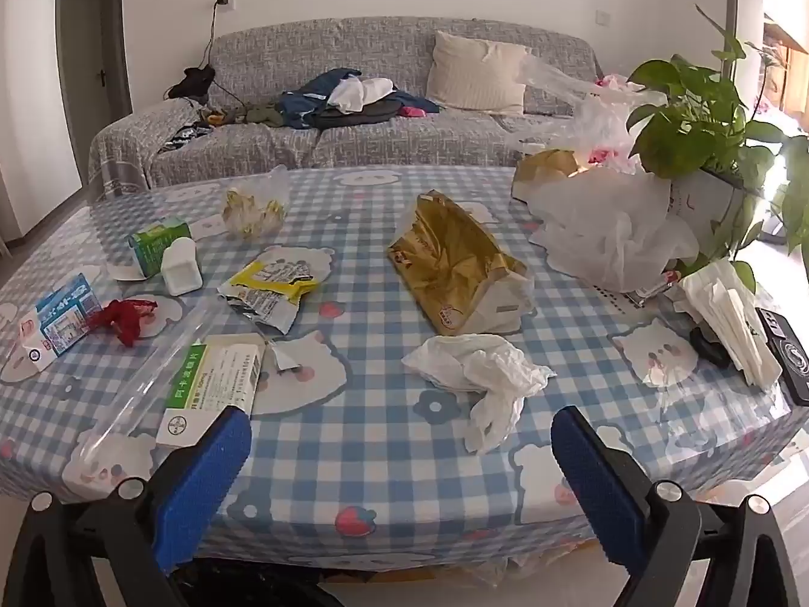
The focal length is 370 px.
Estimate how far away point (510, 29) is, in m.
1.38
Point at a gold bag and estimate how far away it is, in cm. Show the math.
Location: (454, 242)
Edges: (424, 311), (492, 236)
Size in pixels = √((492 - 424)² + (311 - 236)²) = 101 px
True size ≈ 8.9 cm
Depth = focal length · true size / size in pixels = 370 · 8.9 / 101 = 32.6 cm
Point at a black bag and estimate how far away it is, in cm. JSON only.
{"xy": [380, 111], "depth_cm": 118.5}
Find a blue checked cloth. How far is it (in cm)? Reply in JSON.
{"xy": [359, 472], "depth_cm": 21.7}
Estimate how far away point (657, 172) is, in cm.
37.7
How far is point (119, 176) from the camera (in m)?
1.00
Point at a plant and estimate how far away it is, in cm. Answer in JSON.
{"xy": [703, 128], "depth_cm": 26.9}
